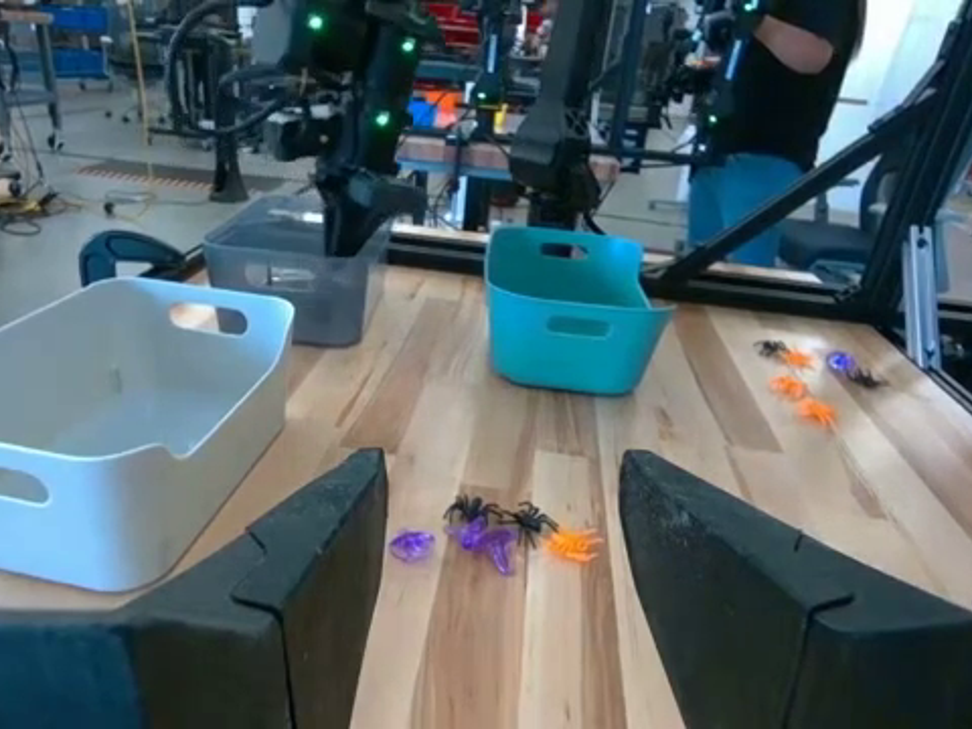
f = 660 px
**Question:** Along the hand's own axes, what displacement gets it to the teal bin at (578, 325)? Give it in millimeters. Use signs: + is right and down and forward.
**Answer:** 82, 78, 370

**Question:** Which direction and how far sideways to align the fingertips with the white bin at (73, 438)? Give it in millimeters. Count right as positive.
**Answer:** -246

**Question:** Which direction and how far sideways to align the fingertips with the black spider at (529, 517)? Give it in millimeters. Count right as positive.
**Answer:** 34

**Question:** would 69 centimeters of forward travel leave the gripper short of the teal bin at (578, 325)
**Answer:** No

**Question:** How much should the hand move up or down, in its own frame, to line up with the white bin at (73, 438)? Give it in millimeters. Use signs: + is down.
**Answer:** 123

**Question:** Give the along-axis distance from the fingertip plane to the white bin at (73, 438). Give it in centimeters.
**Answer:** 27.0

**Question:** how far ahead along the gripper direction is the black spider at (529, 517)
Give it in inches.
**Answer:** 8.9

